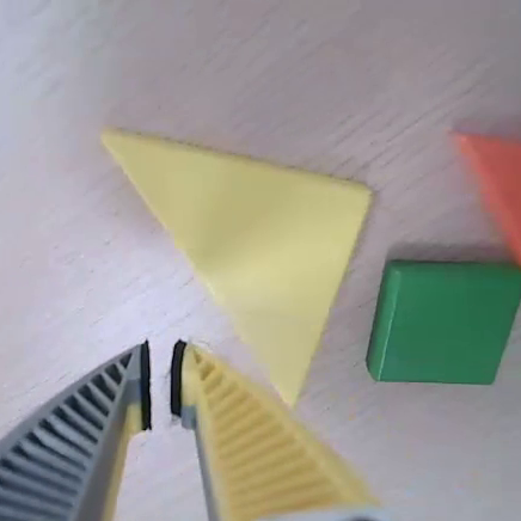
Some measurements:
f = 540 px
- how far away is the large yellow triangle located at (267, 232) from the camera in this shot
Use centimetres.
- 14.2 cm
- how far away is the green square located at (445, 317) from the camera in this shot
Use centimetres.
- 14.4 cm
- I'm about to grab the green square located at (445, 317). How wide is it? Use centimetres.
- 3.5 cm
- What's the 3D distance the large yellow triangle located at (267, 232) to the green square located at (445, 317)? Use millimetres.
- 52 mm
